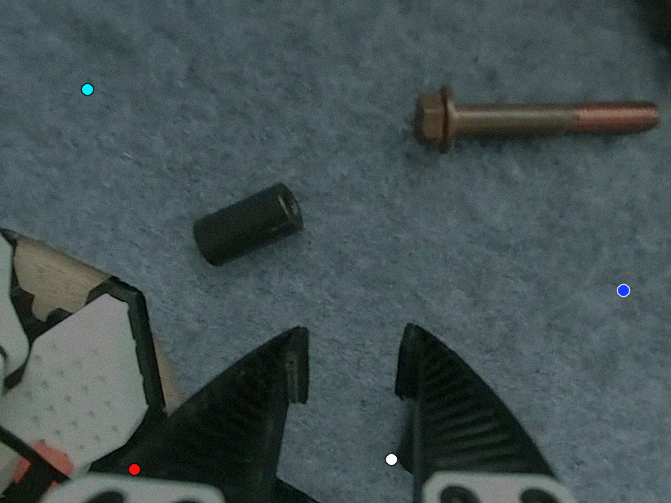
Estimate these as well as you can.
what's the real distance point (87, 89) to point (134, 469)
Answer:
5.2in.
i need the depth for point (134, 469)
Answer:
3.1in.
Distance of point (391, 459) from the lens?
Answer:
7.8in.
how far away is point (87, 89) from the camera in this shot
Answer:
6.3in.
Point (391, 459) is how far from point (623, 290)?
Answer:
4.4in.
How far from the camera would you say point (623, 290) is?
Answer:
6.6in.
